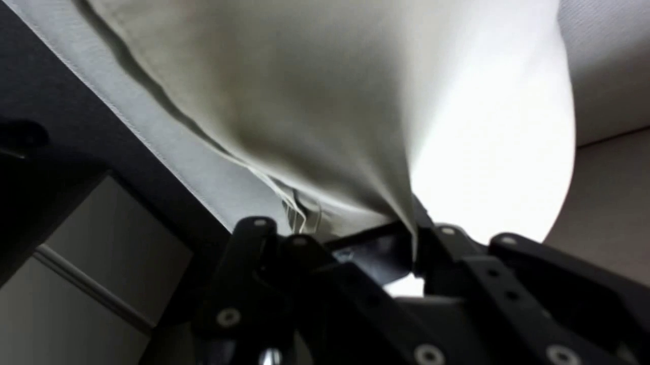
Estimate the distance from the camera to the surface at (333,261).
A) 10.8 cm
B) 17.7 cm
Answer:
A
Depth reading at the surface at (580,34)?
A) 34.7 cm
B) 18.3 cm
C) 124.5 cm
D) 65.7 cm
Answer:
A
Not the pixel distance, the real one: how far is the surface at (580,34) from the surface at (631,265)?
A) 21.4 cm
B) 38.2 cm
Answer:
A
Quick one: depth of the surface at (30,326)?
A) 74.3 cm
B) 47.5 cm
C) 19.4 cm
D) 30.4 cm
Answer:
A
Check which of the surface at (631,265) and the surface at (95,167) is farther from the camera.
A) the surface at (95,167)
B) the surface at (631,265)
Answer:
A
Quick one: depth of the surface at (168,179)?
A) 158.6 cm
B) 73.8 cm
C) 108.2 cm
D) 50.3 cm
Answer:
C
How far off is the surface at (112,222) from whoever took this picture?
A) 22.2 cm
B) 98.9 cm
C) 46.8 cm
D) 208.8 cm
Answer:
B
